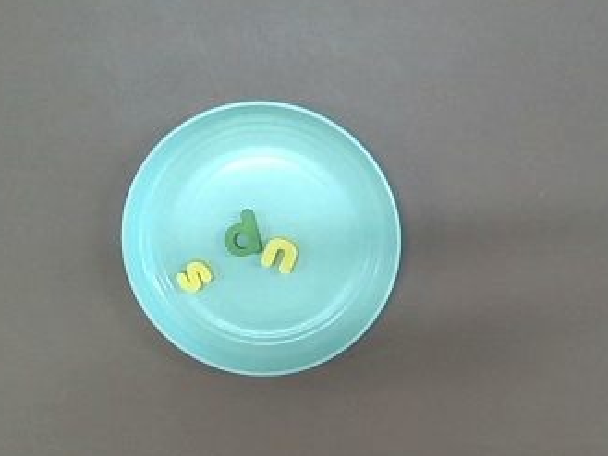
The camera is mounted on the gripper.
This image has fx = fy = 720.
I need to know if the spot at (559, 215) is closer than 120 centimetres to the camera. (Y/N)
Y
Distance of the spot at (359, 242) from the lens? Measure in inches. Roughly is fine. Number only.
21
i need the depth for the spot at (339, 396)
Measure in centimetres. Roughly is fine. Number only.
55
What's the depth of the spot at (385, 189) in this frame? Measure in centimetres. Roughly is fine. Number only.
51
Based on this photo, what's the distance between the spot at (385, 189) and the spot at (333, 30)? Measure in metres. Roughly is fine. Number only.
0.12
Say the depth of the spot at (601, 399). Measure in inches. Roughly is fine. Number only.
21
